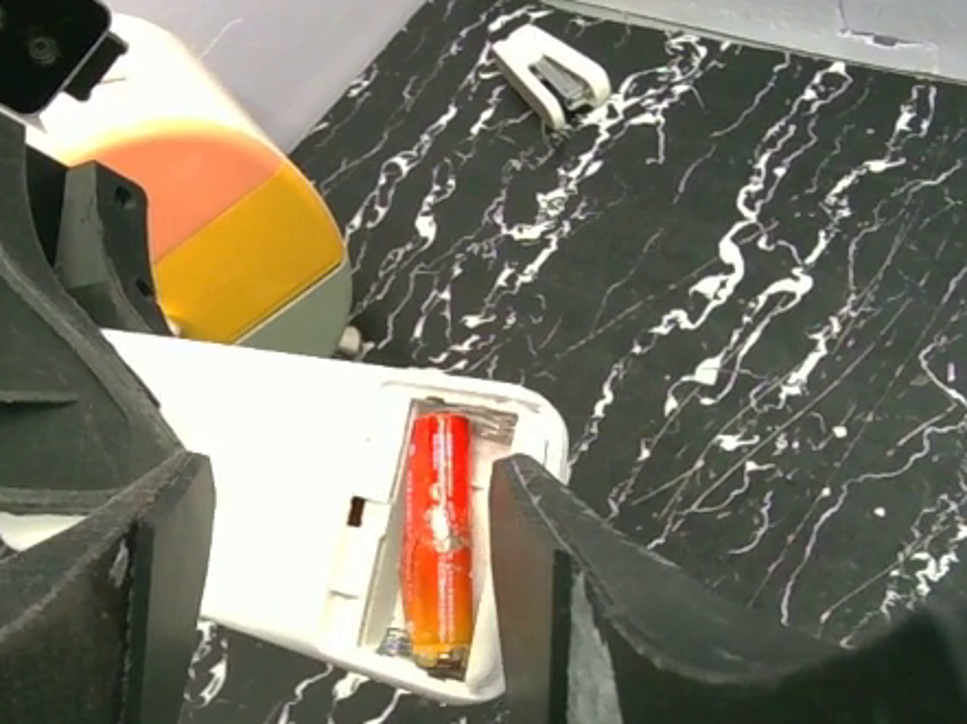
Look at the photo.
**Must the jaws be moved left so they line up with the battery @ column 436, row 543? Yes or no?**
no

